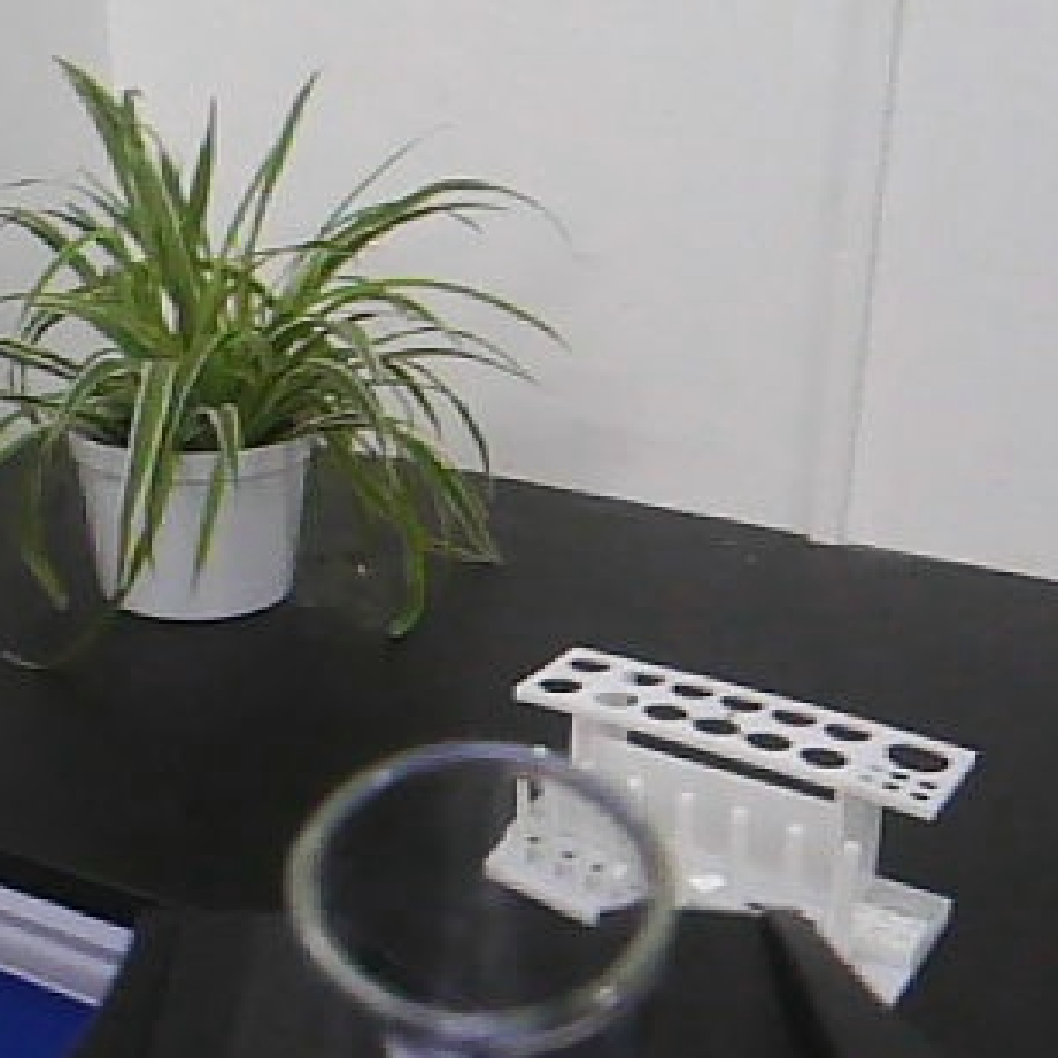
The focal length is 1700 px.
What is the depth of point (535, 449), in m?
1.505
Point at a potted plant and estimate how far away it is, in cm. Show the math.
Position in the image: (180, 356)
Opposite edges: (174, 614), (210, 112)
Size in pixels = sqrt((210 - 174)**2 + (614 - 112)**2) = 503 px
True size ~ 34.4 cm
Depth = focal length * true size / size in pixels = 1700 * 34.4 / 503 = 116.3 cm
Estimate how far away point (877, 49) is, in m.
1.265
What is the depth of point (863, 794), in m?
0.792
